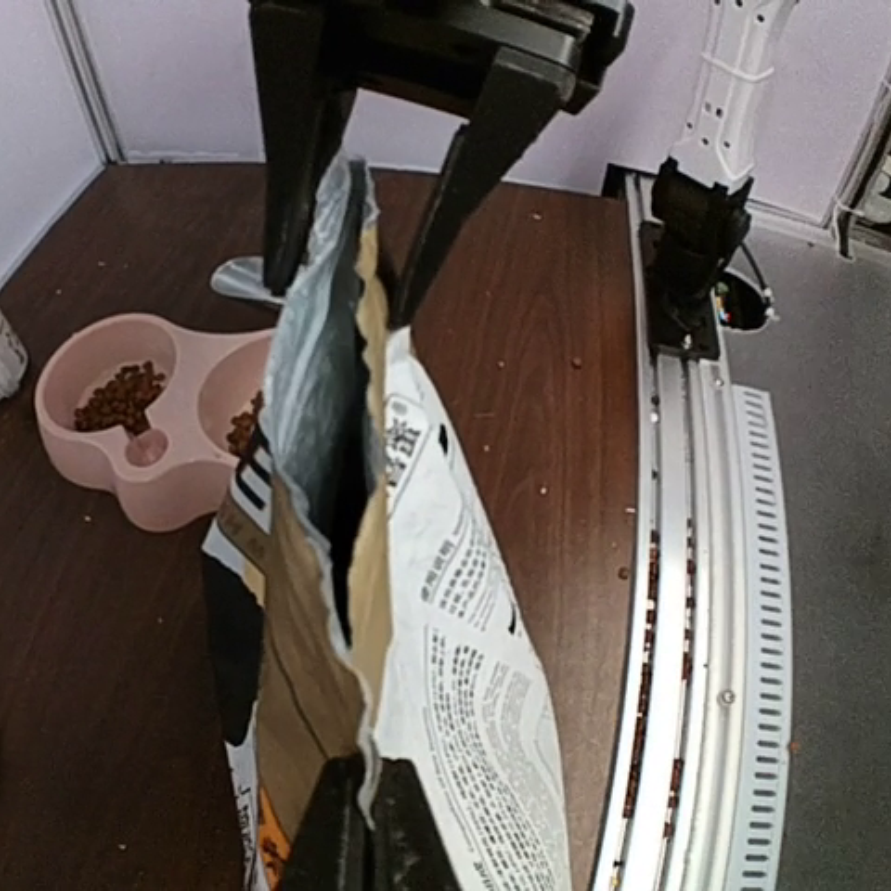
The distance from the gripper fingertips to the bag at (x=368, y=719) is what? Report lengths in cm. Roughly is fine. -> The bag at (x=368, y=719) is located 2 cm from the end effector's fingertips.
